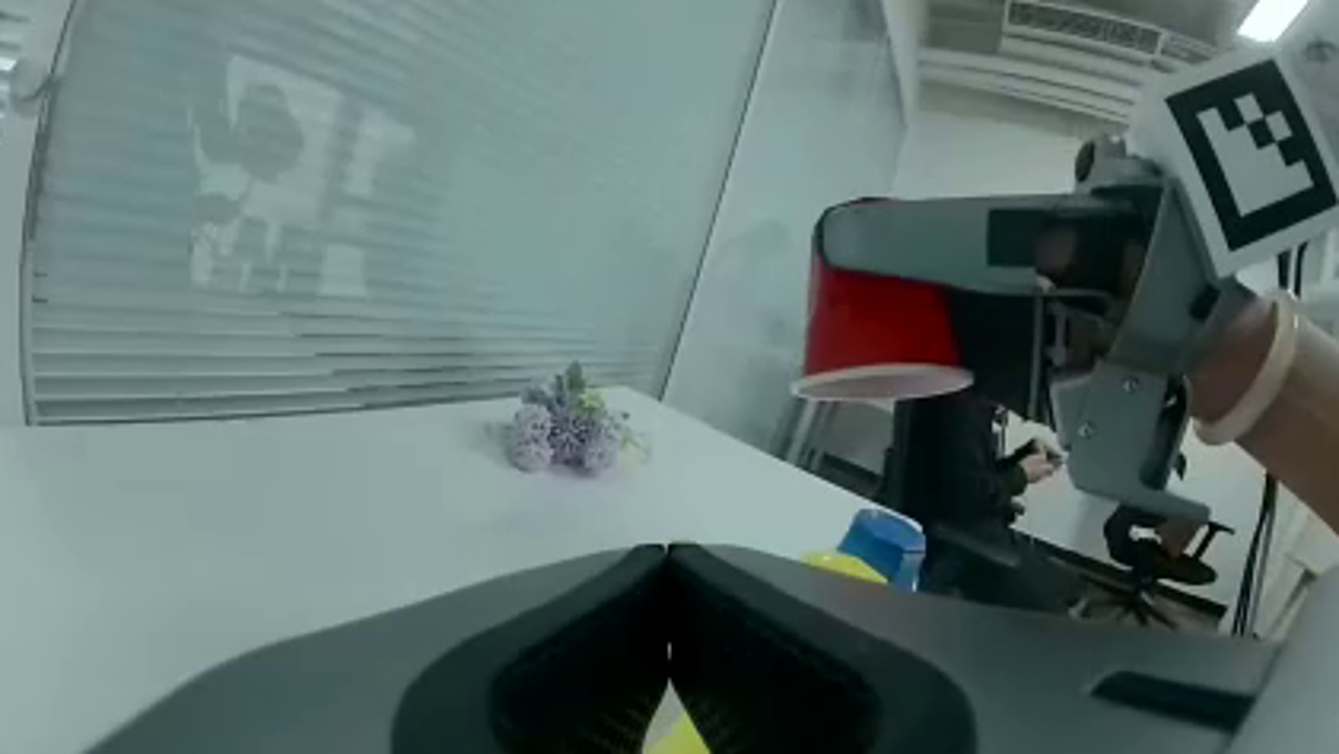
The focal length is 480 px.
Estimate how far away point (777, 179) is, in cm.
133.4
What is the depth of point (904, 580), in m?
0.24
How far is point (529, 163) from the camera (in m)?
0.63
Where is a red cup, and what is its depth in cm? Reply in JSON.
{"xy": [895, 307], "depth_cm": 15.9}
